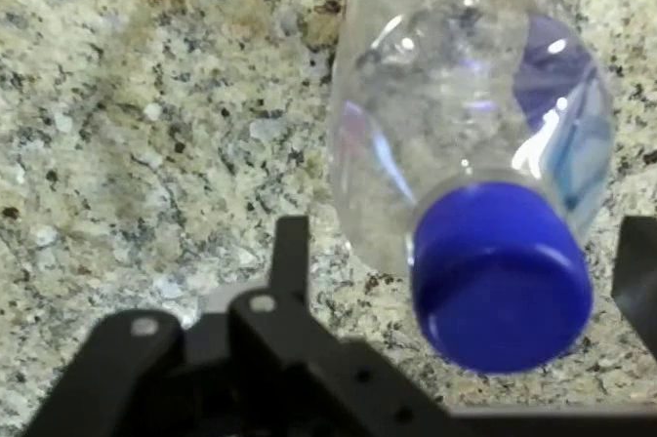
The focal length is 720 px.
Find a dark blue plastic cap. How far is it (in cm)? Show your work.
Pixel: (501, 276)
Endpoints: (470, 186), (525, 370)
Size in the image = sqrt((525 - 470)^2 + (370 - 186)^2) = 192 px
Physical size ≈ 3.3 cm
Depth = focal length * physical size / size in the image = 720 * 3.3 / 192 = 12.4 cm
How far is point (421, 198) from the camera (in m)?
0.140
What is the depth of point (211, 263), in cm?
33.7
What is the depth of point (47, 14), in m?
0.281
